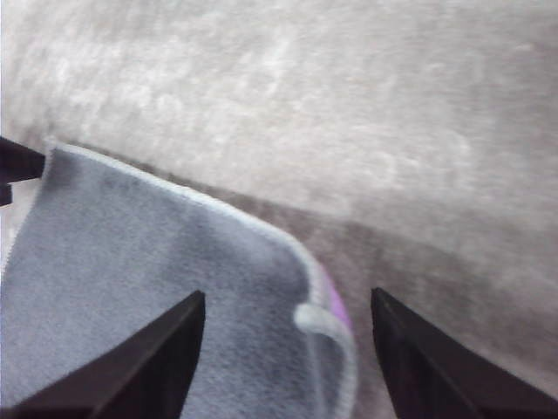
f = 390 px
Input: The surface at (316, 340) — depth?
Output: That's 13.9 cm.
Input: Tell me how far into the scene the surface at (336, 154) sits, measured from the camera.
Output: I'd say 15.4 cm.
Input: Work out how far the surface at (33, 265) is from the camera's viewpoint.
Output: I'd say 24.3 cm.
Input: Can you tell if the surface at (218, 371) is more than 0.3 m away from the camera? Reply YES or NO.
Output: NO
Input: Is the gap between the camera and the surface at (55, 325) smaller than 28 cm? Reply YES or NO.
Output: YES
